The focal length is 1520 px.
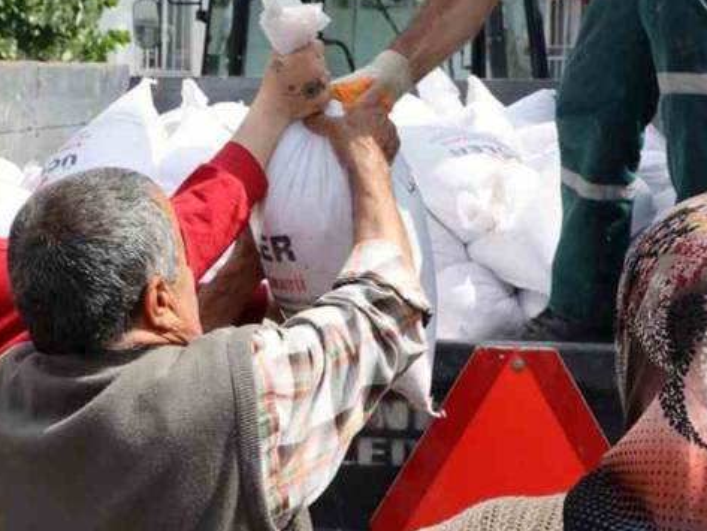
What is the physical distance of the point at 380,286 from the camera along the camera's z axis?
1.83m

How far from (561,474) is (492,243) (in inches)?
28.3

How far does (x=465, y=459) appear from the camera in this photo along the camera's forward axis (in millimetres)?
2210

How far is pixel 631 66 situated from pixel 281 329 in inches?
44.9

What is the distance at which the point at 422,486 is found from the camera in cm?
222

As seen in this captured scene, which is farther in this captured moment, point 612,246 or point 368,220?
point 612,246

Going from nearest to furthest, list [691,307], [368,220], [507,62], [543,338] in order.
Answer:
[691,307]
[368,220]
[543,338]
[507,62]

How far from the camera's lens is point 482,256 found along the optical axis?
2.85 metres

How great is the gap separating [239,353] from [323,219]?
1.43ft

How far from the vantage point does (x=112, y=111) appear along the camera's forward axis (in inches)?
123

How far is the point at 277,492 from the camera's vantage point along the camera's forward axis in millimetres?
1670

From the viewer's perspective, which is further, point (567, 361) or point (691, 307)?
point (567, 361)

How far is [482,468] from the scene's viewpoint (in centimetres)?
220

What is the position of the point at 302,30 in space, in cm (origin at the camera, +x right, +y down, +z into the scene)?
(-7, -32, 204)

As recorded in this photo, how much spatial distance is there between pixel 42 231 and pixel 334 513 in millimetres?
847

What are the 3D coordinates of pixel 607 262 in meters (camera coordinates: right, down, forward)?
(0.43, -0.01, 2.55)

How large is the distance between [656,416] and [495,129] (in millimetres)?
2482

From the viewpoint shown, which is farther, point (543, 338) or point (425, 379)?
point (543, 338)

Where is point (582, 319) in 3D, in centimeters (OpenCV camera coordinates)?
(38, 9, 255)

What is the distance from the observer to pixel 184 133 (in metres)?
3.14

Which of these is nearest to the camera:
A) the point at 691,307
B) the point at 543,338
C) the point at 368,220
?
the point at 691,307

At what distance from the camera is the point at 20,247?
1.64 m

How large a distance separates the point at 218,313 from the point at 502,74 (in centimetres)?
349
